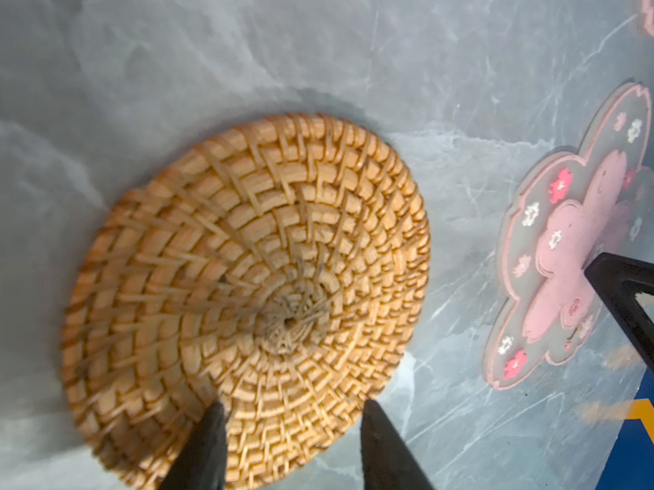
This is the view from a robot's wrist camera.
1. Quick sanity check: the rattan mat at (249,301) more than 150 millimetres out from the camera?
no
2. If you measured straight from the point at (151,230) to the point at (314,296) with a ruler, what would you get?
Roughly 5 centimetres.
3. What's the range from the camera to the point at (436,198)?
13 centimetres, roughly.
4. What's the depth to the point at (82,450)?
Roughly 9 centimetres from the viewpoint.
